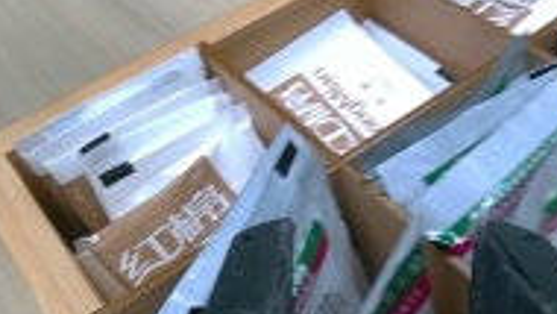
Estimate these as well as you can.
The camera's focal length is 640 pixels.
Would you say the spot at (89, 30) lies more than 600 millimetres from where the camera is? True or false? False.
What distance is there between the spot at (435, 274) and the spot at (89, 30)? ~277 millimetres
Is the separation between the spot at (177, 277) and the camera under 62 millimetres? True or false? False.
Which is closer to the camera if you compare the spot at (7, 48) and the spot at (54, 112)? the spot at (54, 112)
Length of the straight line joining the spot at (186, 291) and the spot at (54, 112)? 104 millimetres or so.
In this image, which is closer: the spot at (51, 24) or the spot at (435, 274)? The spot at (435, 274).
How far is it from the spot at (7, 48) over to the spot at (51, 24)? I get 27 millimetres.
